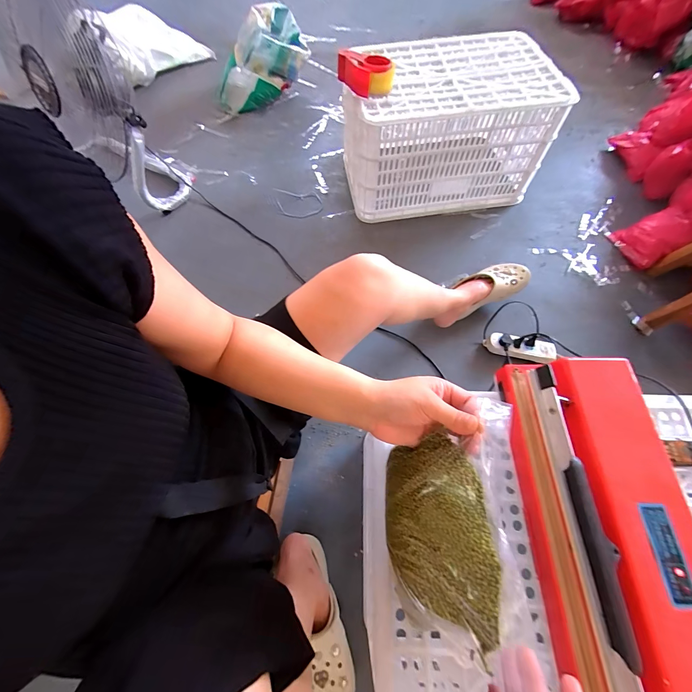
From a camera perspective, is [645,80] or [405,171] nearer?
[405,171]

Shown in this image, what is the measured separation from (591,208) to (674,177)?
0.246 metres

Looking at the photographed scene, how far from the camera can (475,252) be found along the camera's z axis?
1032 millimetres

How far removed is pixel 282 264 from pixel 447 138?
0.607 metres

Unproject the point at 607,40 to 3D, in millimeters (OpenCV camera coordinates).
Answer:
(1256, -1469, 1469)

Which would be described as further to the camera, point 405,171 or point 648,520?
point 405,171

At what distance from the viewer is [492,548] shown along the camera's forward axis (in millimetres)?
288

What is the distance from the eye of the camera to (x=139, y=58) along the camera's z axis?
1.399 m

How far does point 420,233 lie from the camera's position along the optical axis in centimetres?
108.9

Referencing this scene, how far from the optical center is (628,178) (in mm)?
1096

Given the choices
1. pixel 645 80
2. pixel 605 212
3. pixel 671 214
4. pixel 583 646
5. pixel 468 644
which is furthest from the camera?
pixel 645 80

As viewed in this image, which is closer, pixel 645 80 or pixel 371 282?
pixel 371 282

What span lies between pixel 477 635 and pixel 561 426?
9.00 inches

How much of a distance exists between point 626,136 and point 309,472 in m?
1.590

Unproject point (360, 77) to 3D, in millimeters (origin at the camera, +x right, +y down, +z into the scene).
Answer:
(38, -716, 814)

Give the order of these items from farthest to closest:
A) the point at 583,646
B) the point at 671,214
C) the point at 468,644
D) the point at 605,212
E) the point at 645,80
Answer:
the point at 645,80 → the point at 605,212 → the point at 671,214 → the point at 583,646 → the point at 468,644

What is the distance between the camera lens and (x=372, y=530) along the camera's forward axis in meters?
0.640

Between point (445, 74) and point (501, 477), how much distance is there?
109.7cm

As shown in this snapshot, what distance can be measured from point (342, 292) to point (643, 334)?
93.0 centimetres

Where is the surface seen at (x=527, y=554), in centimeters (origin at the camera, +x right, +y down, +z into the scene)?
(23.4, 26.8, 39.3)

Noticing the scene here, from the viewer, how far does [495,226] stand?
41.23 inches

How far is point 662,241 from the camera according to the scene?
930 mm

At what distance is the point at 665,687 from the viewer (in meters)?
0.269
